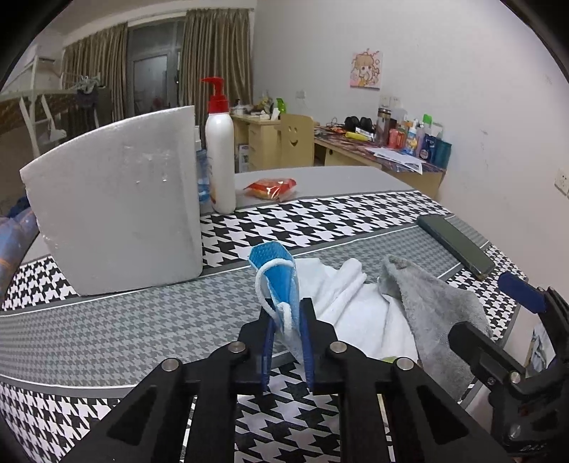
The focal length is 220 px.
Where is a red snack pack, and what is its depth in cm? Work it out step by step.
Location: (270, 188)
Opposite edges: (246, 190), (293, 188)
Apparent span = √((293 - 246)² + (190 - 188)²) = 47 px
Physical span ≈ 8.1 cm
Distance from the camera = focal length × physical span / apparent span = 220 × 8.1 / 47 = 37.9 cm
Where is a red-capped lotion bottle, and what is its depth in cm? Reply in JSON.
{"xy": [221, 152], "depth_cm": 25.7}
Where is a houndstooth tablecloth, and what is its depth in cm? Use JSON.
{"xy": [125, 331], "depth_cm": 14.7}
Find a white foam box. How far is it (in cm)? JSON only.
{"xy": [117, 202], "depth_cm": 13.1}
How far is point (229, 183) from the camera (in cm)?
28.9
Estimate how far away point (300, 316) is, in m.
0.10
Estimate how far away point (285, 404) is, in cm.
12.2
